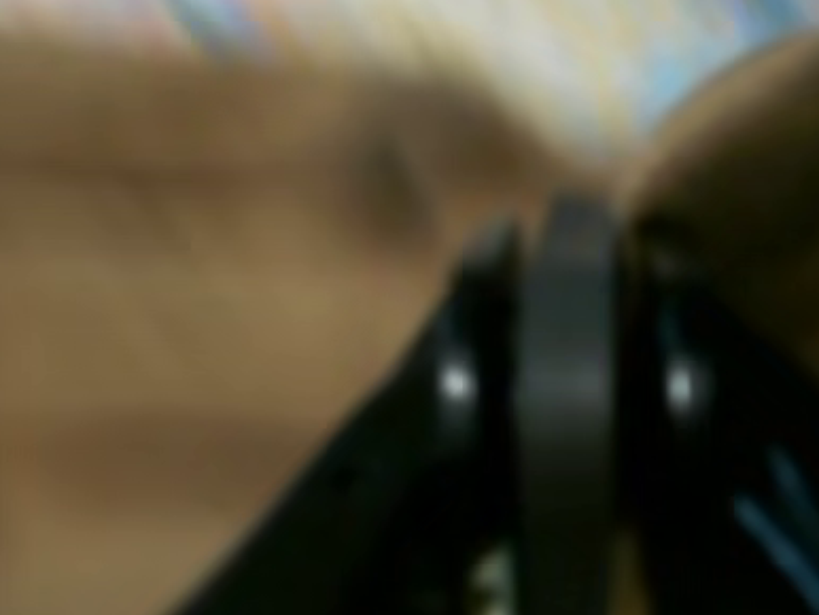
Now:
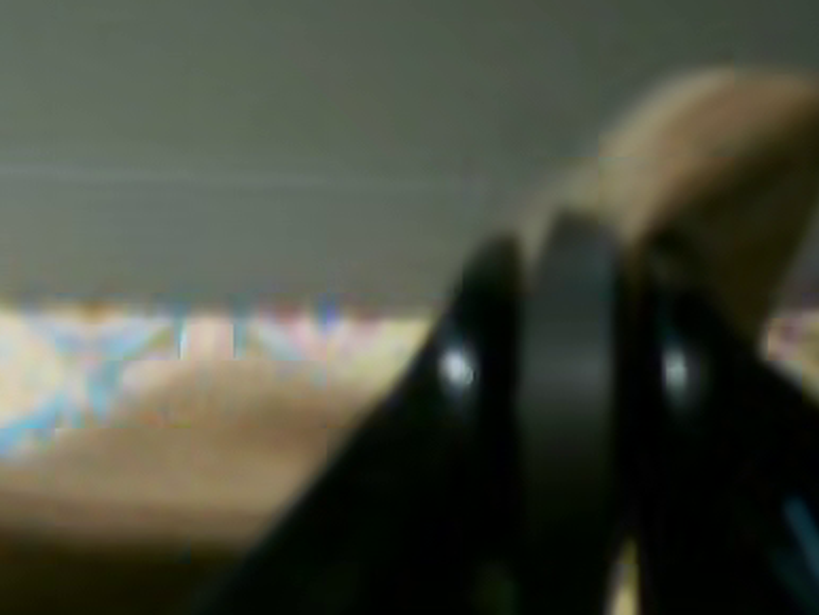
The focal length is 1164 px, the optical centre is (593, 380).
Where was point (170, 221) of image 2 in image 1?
out of view
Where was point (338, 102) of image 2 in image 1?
out of view
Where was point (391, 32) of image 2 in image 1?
out of view
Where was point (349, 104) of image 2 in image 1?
out of view
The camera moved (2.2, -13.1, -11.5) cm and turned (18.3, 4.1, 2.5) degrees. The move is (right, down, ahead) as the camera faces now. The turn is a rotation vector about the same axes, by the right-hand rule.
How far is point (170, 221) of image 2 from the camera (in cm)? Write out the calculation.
Match in image 1: out of view, so can't triangulate
Depth by eye ~ 53.7 cm
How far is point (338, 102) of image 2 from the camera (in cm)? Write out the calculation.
Match in image 1: out of view, so can't triangulate
Depth by eye ~ 49.3 cm
